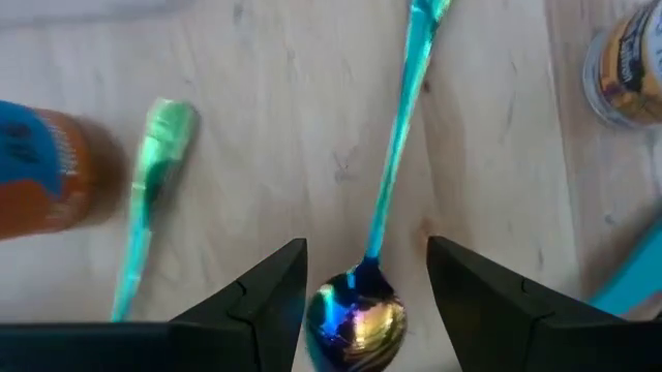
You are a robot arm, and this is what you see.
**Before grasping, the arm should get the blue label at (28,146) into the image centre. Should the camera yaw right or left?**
left

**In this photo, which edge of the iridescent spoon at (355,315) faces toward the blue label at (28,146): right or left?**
left

